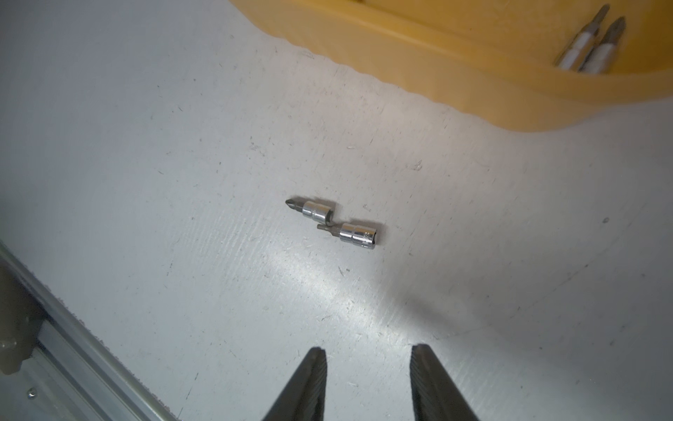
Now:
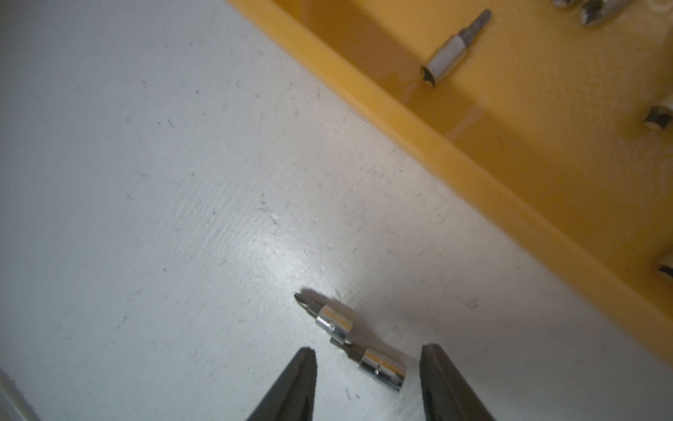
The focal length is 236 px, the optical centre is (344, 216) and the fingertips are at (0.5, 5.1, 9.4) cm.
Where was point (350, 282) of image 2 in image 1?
[325, 181]
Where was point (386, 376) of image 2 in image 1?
[362, 240]
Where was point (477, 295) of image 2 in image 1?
[420, 158]
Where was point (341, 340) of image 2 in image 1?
[324, 223]
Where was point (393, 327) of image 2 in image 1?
[363, 205]
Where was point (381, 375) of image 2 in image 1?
[358, 241]
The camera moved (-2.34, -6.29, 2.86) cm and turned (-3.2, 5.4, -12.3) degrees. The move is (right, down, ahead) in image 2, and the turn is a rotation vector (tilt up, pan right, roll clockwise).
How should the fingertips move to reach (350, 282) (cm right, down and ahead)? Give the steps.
In image 1: (325, 181)
Lens distortion: small
With the camera's turn undone = (325, 181) rotated by (3.2, -5.4, 12.3) degrees = (312, 161)
Shift in y = 161 − 282 = -121 px
Pixels from centre = 161 − 216 = -55 px
Depth = (focal length × move down − pixels from centre × move ahead) ÷ shift = (236 × (-6.29) − (-55) × 2.86) ÷ (-121) = (-1484.44 − (-157.3)) ÷ (-121) = -1327.14 ÷ (-121) = 11.0 cm
Right of the camera ≈ 0.3 cm
Down from the camera ≈ 2.9 cm
Offset = (right, down, depth) − fingertips = (0.3, 2.9, 11.0) − (0.5, 5.1, 9.4) = (-0.2, -2.2, 1.6) cm
Would the fingertips close on that exact spot? no
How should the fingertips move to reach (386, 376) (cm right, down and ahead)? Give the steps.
In image 1: (362, 240)
Lens distortion: small
With the camera's turn undone = (362, 240) rotated by (3.2, -5.4, 12.3) degrees = (336, 228)
Shift in y = 228 − 376 = -148 px
Pixels from centre = 228 − 216 = 12 px
Depth = (focal length × move down − pixels from centre × move ahead) ÷ shift = (236 × (-6.29) − 12 × 2.86) ÷ (-148) = (-1484.44 − 34.32) ÷ (-148) = -1518.76 ÷ (-148) = 10.3 cm
Right of the camera ≈ 1.8 cm
Down from the camera ≈ 6.5 cm
Offset = (right, down, depth) − fingertips = (1.8, 6.5, 10.3) − (0.5, 5.1, 9.4) = (1.3, 1.4, 0.9) cm
Would the fingertips close on that exact spot? maybe
